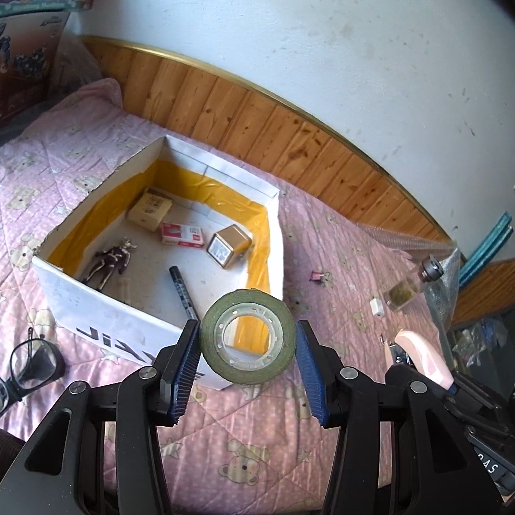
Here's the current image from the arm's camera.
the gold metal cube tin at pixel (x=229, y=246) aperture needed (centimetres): 6.8
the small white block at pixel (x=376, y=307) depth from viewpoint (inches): 20.9
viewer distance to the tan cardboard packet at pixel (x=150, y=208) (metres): 0.367
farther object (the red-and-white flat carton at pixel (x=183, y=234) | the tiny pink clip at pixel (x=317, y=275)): tiny pink clip
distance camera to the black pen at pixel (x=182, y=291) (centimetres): 32.0
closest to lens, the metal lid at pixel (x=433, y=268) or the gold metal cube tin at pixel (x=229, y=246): gold metal cube tin
